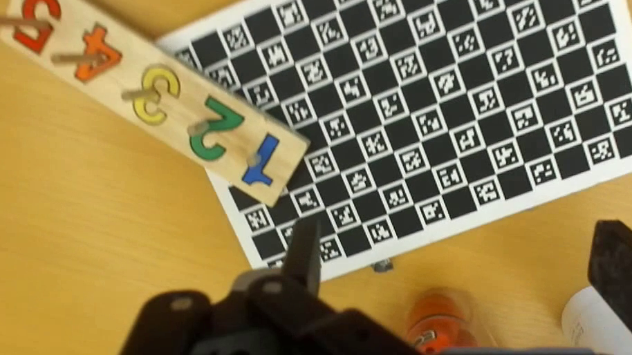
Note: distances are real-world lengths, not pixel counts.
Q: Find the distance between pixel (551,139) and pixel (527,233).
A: around 3.1 inches
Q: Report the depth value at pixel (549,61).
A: around 12.4 inches
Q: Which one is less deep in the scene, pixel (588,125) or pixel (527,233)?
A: pixel (588,125)
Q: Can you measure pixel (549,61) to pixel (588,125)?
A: around 2.0 inches
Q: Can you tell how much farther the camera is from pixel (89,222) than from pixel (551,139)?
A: around 3.3 inches
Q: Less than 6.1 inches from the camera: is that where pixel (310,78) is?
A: no
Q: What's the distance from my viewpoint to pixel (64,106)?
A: around 15.1 inches
